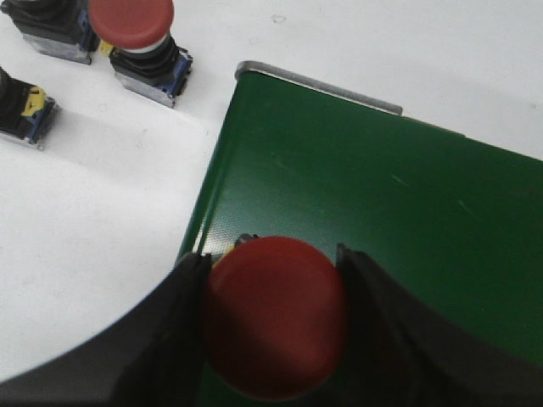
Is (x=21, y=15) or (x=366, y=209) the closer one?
(x=366, y=209)

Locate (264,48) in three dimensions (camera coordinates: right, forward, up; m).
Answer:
(-0.005, 0.279, 0.091)

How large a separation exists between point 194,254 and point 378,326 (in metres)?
0.053

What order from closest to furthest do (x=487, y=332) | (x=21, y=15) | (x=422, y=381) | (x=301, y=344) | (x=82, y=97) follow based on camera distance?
1. (x=422, y=381)
2. (x=301, y=344)
3. (x=487, y=332)
4. (x=21, y=15)
5. (x=82, y=97)

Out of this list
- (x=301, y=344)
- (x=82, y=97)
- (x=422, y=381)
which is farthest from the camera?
(x=82, y=97)

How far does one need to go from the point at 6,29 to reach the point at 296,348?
0.915 feet

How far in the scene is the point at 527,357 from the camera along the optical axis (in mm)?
183

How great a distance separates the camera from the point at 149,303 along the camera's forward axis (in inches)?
3.49

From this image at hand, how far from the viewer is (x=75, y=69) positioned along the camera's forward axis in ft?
0.873

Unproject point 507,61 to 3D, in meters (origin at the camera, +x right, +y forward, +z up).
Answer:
(0.164, 0.292, 0.086)

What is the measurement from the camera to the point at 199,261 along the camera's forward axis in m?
0.112

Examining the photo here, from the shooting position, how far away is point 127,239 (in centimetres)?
24.5

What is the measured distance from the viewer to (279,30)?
11.14 inches

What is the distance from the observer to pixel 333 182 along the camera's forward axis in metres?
0.192

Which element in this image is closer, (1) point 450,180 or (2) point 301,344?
(2) point 301,344

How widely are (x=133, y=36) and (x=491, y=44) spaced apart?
9.51 inches

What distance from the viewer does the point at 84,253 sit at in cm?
24.2

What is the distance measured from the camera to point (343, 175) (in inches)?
7.60

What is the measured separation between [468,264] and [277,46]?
0.588 ft

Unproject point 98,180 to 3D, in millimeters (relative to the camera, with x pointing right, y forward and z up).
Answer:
(-104, 251, 3)

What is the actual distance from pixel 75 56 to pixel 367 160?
190 millimetres

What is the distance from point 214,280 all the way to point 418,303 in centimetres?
5.0

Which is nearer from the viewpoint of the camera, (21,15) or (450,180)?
(450,180)
